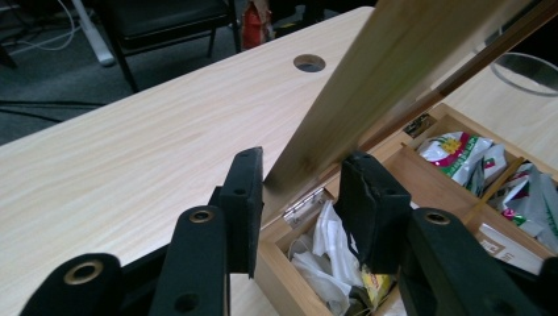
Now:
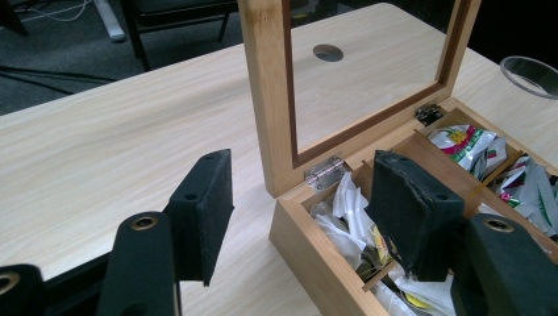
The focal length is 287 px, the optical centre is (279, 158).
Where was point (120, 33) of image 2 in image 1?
[109, 57]
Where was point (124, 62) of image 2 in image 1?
[115, 86]
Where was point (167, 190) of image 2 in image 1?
[139, 229]
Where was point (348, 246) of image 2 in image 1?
[330, 291]
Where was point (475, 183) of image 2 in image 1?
[474, 200]
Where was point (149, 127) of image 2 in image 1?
[120, 159]
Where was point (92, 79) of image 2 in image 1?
[84, 105]
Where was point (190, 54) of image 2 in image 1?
[180, 72]
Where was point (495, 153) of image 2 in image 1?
[493, 162]
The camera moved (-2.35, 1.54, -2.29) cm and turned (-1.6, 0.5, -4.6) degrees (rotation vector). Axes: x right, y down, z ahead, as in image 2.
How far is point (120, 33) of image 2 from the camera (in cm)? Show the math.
Same point in image 1: (109, 57)
Lens distortion: small
Without the rotation = (109, 57) rotated by (1.6, -0.5, 4.6) degrees = (113, 34)
Disparity in x = 113 − 120 = -7 px, too small to triangulate
Depth by eye ≈ 140.3 cm
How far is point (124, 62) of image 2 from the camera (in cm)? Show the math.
Same point in image 1: (115, 86)
Lens distortion: small
Without the rotation = (115, 86) rotated by (1.6, -0.5, 4.6) degrees = (117, 64)
Disparity in x = 117 − 124 = -7 px, too small to triangulate
Depth by eye ≈ 134.1 cm
